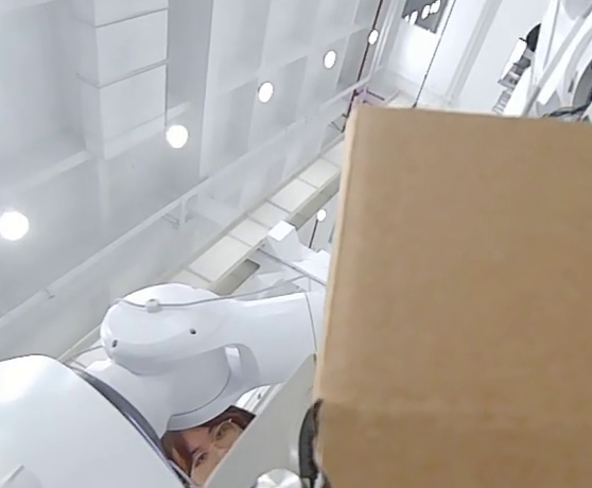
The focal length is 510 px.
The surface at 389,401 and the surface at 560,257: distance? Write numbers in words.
forty-two millimetres

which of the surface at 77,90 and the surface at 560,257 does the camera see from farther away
the surface at 77,90

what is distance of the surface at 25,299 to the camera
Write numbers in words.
four thousand eight hundred twenty-eight millimetres

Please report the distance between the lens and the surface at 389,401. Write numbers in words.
fifty-nine millimetres

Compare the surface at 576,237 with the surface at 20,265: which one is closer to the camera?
the surface at 576,237

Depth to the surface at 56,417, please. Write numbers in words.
three hundred fifty-nine millimetres

